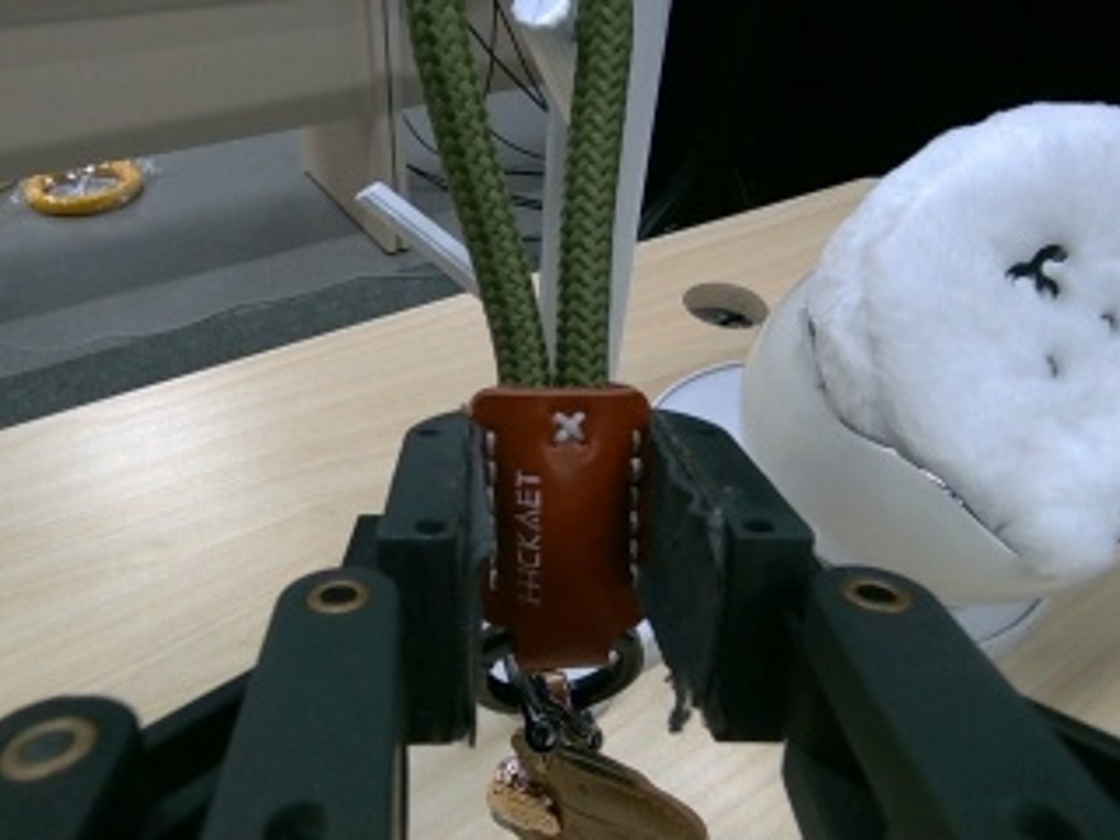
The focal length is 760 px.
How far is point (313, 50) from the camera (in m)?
1.355
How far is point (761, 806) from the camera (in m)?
0.236
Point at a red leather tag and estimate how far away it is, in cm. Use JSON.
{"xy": [565, 432], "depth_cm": 9.4}
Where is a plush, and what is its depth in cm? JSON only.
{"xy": [1023, 288], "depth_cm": 22.3}
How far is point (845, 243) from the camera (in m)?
0.224
